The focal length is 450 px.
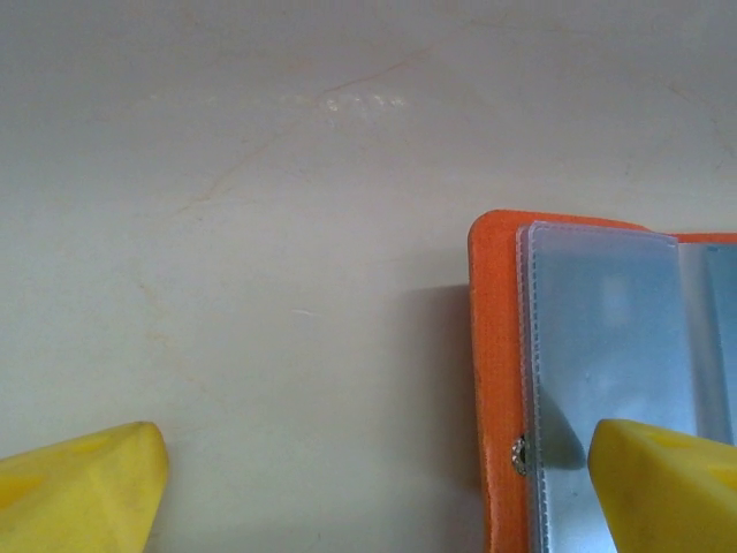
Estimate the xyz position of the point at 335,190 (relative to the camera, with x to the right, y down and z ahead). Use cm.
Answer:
(-0.9, -2.2, 11.6)

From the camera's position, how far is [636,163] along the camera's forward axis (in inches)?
5.44

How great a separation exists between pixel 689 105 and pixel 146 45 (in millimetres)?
162

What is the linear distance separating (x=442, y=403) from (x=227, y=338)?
5.6 cm

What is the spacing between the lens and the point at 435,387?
0.116 metres

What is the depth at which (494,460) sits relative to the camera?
0.092m

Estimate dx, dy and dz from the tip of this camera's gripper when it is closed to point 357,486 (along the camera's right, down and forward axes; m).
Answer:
(-0.004, 0.016, 0.016)

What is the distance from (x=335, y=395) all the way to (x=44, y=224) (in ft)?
0.252

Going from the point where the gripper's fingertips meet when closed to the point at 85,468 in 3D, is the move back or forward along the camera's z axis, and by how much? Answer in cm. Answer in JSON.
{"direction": "back", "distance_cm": 2.2}

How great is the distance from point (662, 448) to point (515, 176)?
7.8 centimetres

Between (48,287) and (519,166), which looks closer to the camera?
(48,287)

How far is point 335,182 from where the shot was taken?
116 millimetres

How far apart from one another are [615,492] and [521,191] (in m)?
0.078

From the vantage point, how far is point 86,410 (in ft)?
0.321

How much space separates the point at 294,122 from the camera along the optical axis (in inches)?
4.54

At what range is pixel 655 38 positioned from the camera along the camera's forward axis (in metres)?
0.145

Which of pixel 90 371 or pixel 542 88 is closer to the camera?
pixel 90 371

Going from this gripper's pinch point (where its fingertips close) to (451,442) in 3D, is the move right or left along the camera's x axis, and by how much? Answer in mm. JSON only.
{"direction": "right", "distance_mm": 20}

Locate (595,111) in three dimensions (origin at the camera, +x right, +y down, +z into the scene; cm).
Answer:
(6.9, -5.0, 13.7)

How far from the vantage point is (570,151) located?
0.437 ft

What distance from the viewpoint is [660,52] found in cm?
14.5

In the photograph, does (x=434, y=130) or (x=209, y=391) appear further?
(x=434, y=130)

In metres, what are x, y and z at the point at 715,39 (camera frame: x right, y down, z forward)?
(0.117, -0.079, 0.151)

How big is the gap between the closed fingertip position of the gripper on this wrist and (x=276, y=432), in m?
0.027
